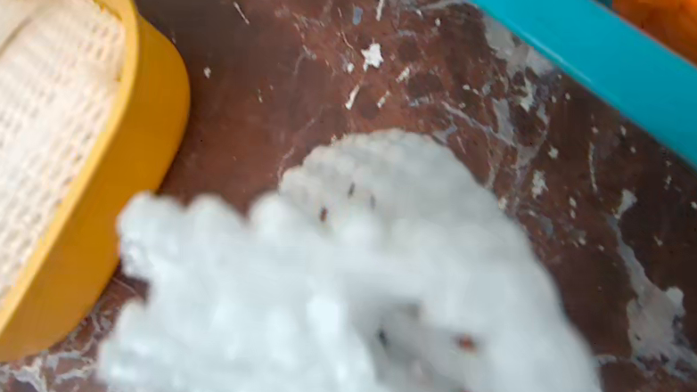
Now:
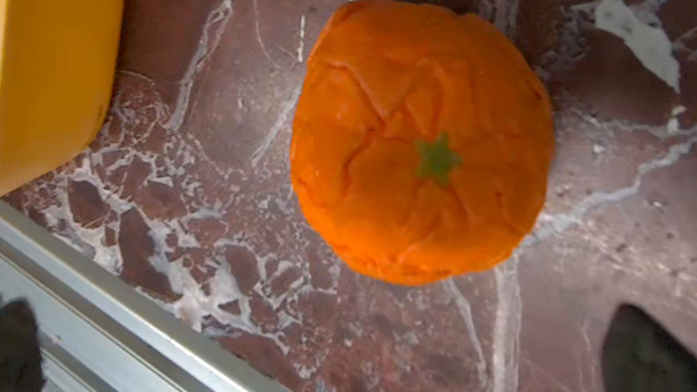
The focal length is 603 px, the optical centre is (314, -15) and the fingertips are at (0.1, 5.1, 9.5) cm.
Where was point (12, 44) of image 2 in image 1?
[64, 232]
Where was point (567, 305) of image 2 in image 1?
out of view
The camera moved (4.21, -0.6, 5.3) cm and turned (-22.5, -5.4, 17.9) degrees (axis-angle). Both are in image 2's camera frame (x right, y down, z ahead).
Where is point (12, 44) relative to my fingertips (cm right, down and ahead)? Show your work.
Match in image 1: (64, 232)
Lens distortion: small
Without the rotation = (64, 232) rotated by (22.5, 5.4, -17.9) degrees = (190, 31)
Parallax in x = 190 - 12 = 178 px
Pixels from centre = 190 - 314 = -124 px
Depth = (focal length * move right - pixels from centre * move ahead) / parallax = (603 * 4.21 - (-124) * 5.3) / 178 = (2538.63 - (-657.2)) / 178 = 3195.83 / 178 = 18.0 cm
Right of the camera: about -9.0 cm
Down from the camera: about 1.6 cm
From the fingertips = (right, down, depth) - fingertips = (-9.0, 1.6, 18.0) - (0.1, 5.1, 9.5) = (-9.1, -3.5, 8.5) cm
Between the fingers? no
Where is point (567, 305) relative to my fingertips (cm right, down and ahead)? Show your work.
Match in image 1: out of view, so can't triangulate
Estimated depth: about 17.2 cm
Right of the camera: about 7.2 cm
Down from the camera: about 8.5 cm
From the fingertips = (right, down, depth) - fingertips = (7.2, 8.5, 17.2) - (0.1, 5.1, 9.5) = (7.1, 3.4, 7.7) cm
Between the fingers? no
